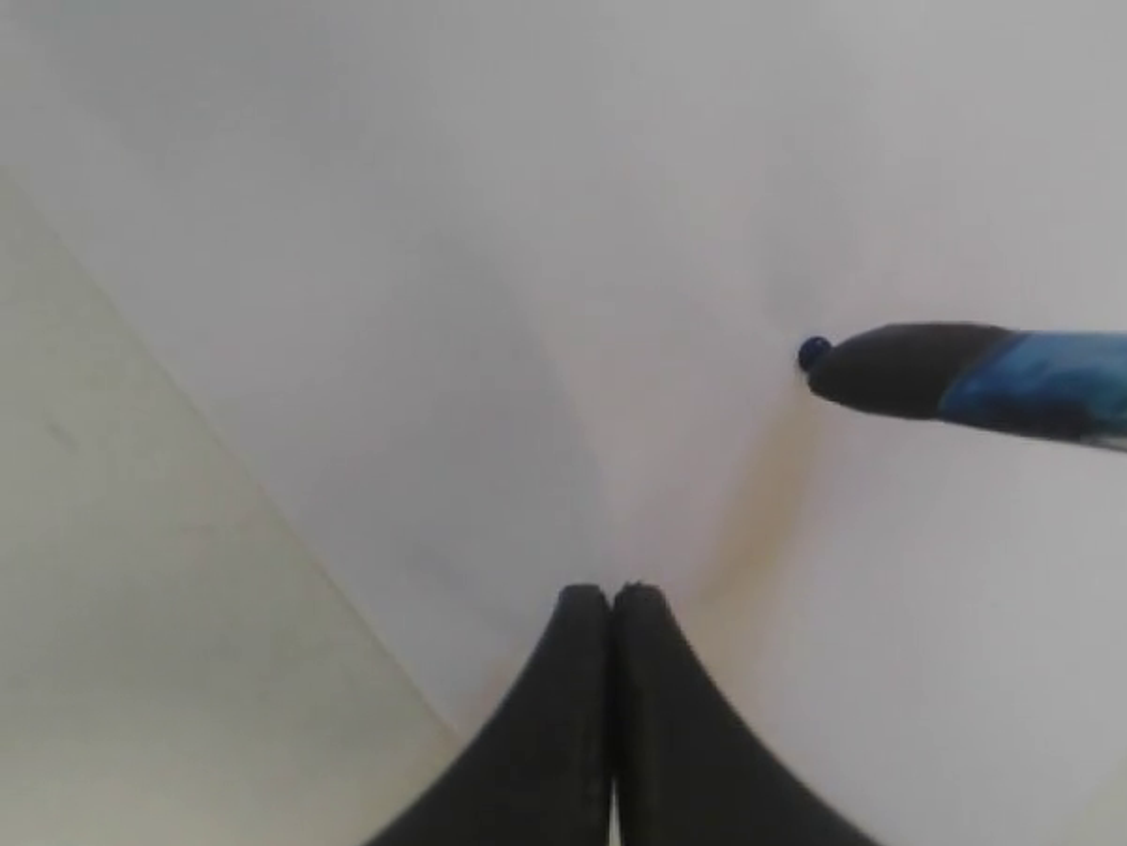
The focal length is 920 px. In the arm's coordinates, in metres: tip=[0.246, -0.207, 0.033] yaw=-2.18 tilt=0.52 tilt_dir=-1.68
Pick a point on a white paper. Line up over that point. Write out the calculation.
White paper: pixel (471, 282)
Spot straight below the gripper: (562, 618)
Offset right in the image ≈ -0.013 m
Offset up in the image ≈ 0.048 m
Image right, in the arm's axes = (cos(yaw), sin(yaw)) = (cos(-2.18), sin(-2.18)) = (-0.572, -0.820)
Image up, in the arm's axes = (-sin(yaw), cos(yaw)) = (0.820, -0.572)
Move = offset right × image right + offset up × image up = -0.013 × (-0.572, -0.820) + 0.048 × (0.820, -0.572) = (0.047, -0.017) m
Target = tip + move = (0.246, -0.207) + (0.047, -0.017) = (0.293, -0.224) m
Length of the move = √(0.047² + (-0.017)²) = 0.050 m
Lined up before the move (within 0.02 m)? 0.050 ≥ 0.02, so no
